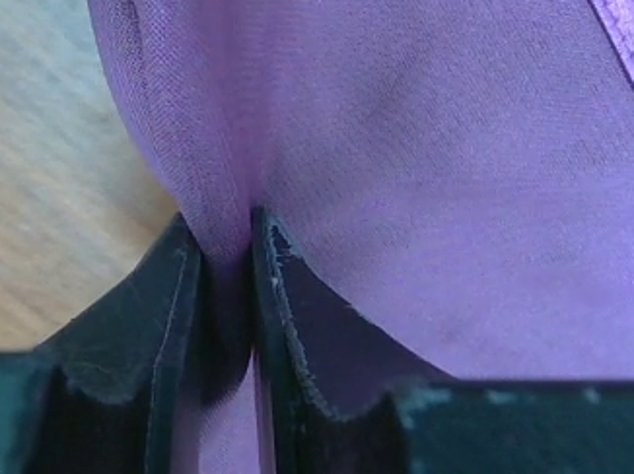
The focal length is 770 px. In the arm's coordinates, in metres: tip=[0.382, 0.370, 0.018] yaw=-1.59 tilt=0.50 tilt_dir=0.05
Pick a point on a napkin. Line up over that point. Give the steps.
Napkin: pixel (415, 47)
Where the gripper would land: (228, 228)
Error right in the picture ≈ 0.032 m
Error up in the picture ≈ 0.036 m
Picture right, in the arm's axes = (cos(yaw), sin(yaw)) = (cos(-1.59), sin(-1.59)) = (-0.019, -1.000)
Picture up, in the arm's axes = (-sin(yaw), cos(yaw)) = (1.000, -0.019)
Move = error right × picture right + error up × picture up = 0.032 × (-0.019, -1.000) + 0.036 × (1.000, -0.019) = (0.035, -0.033) m
New position = tip + move = (0.382, 0.370) + (0.035, -0.033) = (0.417, 0.337) m
Distance to move = √(0.035² + (-0.033)²) = 0.048 m
Lined up to begin with (within 0.02 m)? 0.048 ≥ 0.02, so no
